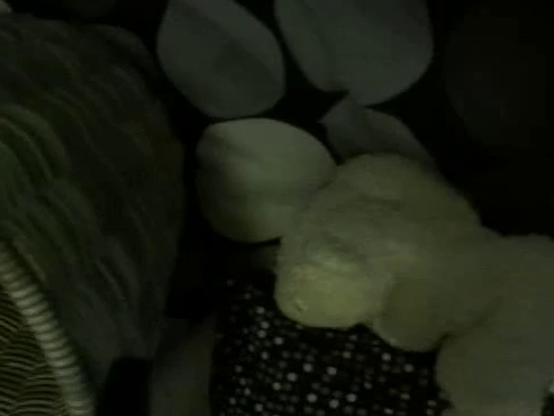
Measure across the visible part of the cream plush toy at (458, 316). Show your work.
True size ≈ 15.4 cm
Edge pixels: (324, 187), (545, 399)
Size in the image = √((545 − 324)² + (399 − 187)²) = 306 px
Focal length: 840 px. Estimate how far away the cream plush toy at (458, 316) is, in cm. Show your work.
Distance from the camera = focal length × true size ÷ size in the image = 840 × 15.4 ÷ 306 = 42.3 cm
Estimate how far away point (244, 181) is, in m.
0.472
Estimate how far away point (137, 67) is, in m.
0.452
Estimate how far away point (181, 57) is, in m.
0.445
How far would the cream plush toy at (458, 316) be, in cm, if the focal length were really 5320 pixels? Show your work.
Distance from the camera = focal length × true size ÷ size in the image = 5320 × 15.4 ÷ 306 = 267.7 cm
